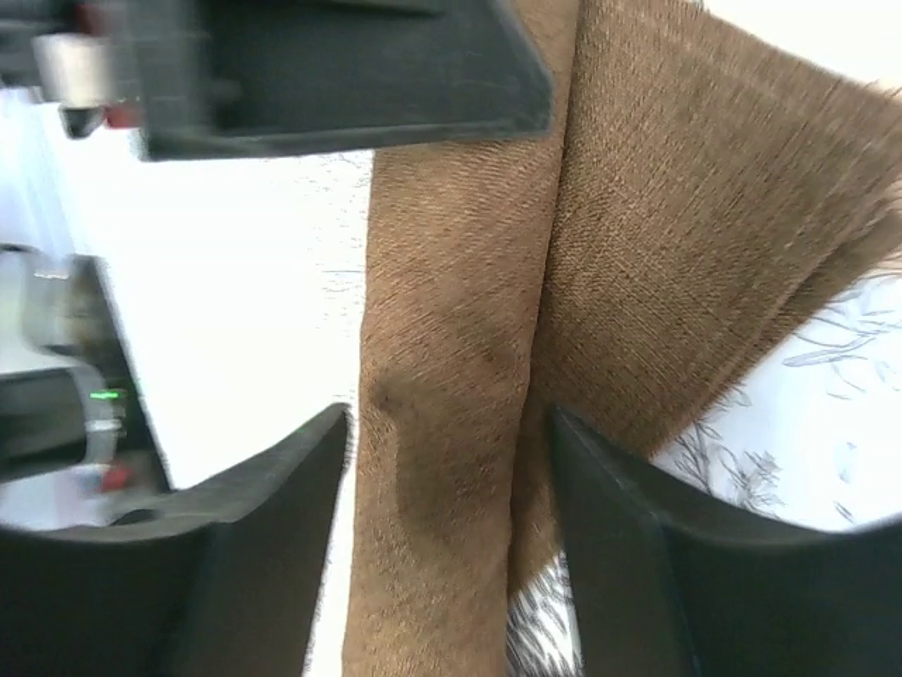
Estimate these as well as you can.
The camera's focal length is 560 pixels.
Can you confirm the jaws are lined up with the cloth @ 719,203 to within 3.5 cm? no
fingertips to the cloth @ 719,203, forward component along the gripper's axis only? For the fingertips to be even with the cloth @ 719,203, the arm must advance 2.3 cm.
